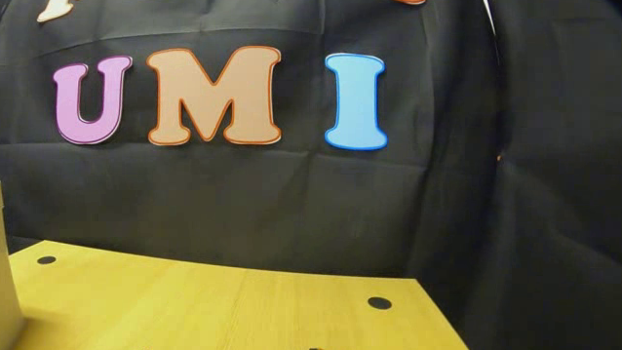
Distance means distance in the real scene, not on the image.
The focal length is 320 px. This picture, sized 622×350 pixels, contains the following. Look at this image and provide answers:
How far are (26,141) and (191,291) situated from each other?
0.761 metres

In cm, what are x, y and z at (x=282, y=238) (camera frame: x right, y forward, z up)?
(-7.1, 80.9, -18.2)

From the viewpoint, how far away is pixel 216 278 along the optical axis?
0.700 metres

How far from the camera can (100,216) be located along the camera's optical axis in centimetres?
76.2

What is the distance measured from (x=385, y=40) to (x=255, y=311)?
2.717 ft

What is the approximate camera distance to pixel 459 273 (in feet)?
2.820

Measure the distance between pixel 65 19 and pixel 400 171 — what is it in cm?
108.3

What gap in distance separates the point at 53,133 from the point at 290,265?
2.711 feet

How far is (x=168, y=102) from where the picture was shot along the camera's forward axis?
2.522ft

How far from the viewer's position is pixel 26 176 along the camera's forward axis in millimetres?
711

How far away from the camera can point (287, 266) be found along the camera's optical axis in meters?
0.816

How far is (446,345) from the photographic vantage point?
507 mm

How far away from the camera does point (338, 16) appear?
0.798 m

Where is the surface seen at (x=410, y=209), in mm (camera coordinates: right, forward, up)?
(268, 826, -87)

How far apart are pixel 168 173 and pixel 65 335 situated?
52.7 cm

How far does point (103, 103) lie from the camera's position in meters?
0.748

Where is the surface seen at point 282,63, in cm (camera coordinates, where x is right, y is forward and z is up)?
(-5.4, 78.7, 32.6)

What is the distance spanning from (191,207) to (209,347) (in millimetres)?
451
